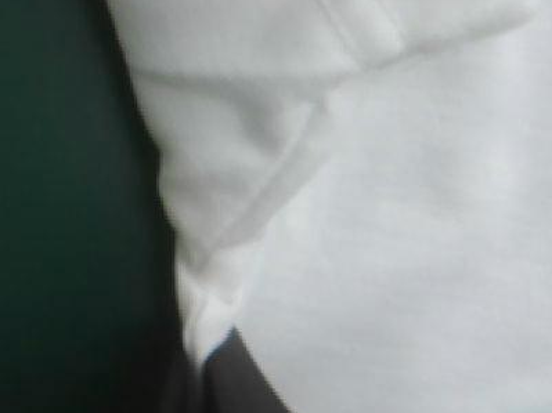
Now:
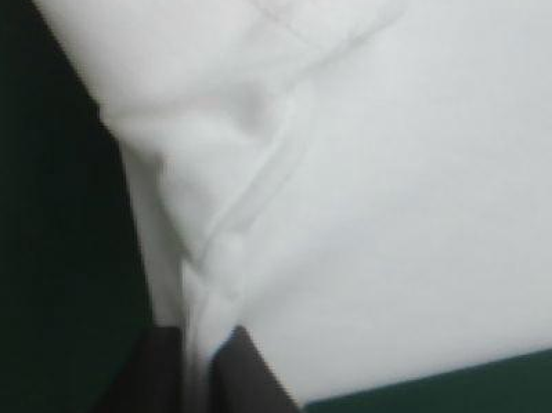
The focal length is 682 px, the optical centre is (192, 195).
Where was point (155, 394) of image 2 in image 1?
on the gripper
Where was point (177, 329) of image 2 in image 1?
on the gripper
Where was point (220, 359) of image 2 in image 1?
on the gripper
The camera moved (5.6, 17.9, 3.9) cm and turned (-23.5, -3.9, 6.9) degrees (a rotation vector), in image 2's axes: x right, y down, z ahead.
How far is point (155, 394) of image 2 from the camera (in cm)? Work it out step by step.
Match in image 1: it moves with the camera, so can't triangulate
Estimated depth ≈ 9.1 cm
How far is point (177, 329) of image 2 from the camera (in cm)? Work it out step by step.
Match in image 1: it moves with the camera, so can't triangulate
Estimated depth ≈ 11.3 cm
